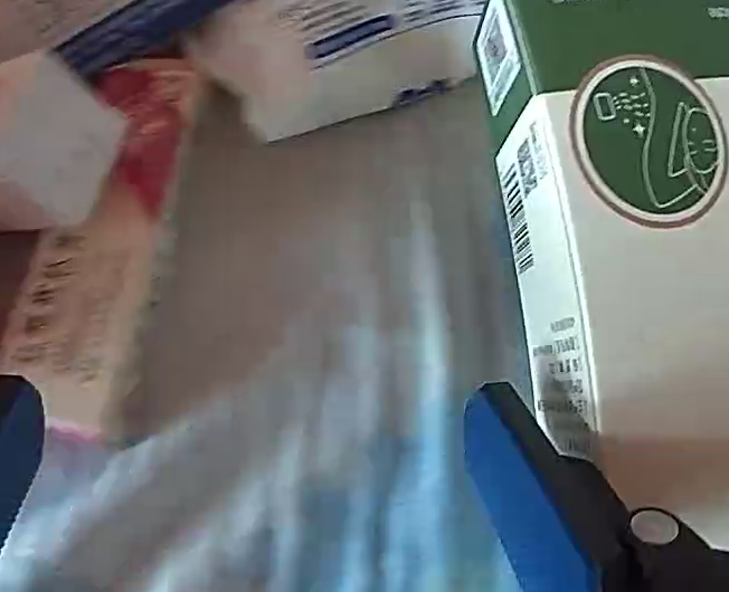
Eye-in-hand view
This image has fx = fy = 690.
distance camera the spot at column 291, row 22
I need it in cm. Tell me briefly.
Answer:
It's 16.4 centimeters away.
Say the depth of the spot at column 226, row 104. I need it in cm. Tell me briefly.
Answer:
The spot at column 226, row 104 sits about 18.4 centimeters away.
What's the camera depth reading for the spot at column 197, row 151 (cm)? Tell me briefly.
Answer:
17.8 centimeters or so.
